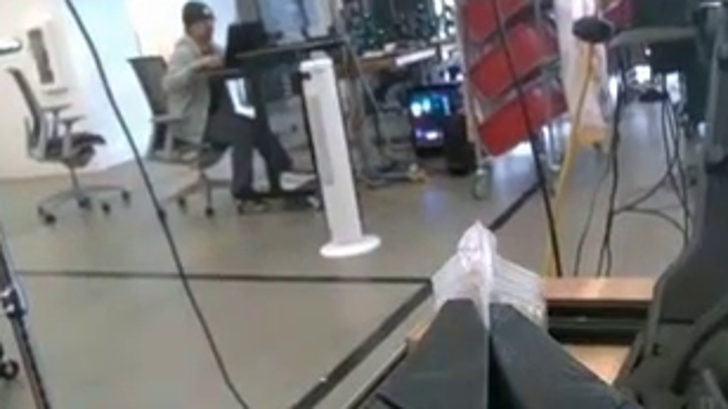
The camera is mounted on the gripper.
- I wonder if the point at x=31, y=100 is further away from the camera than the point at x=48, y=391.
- yes
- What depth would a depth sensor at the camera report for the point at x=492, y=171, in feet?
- I'd estimate 14.7 feet.
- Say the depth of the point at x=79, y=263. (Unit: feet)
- Close to 14.3 feet.
